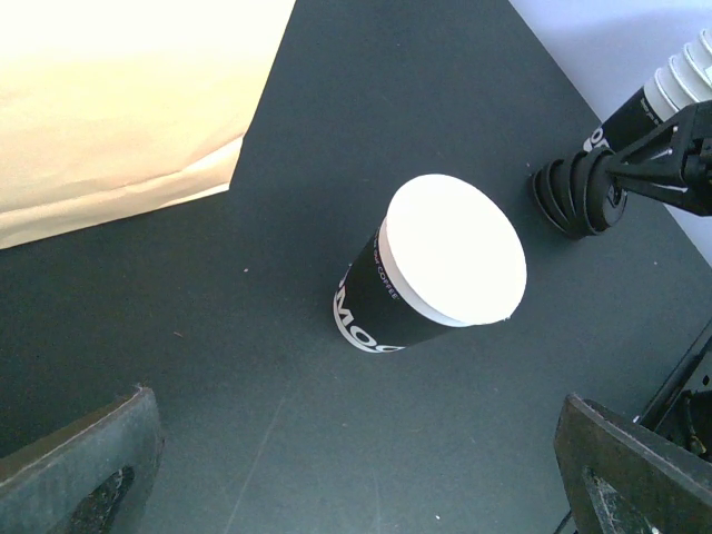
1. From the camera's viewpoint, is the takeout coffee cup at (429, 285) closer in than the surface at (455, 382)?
Yes.
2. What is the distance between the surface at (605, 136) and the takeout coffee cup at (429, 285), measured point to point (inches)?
17.7 inches.
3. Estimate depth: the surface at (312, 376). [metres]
0.281 metres.
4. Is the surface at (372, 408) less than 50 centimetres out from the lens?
Yes.
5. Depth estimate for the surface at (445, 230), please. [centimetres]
23.1 centimetres.
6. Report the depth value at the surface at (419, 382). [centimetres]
31.3 centimetres.
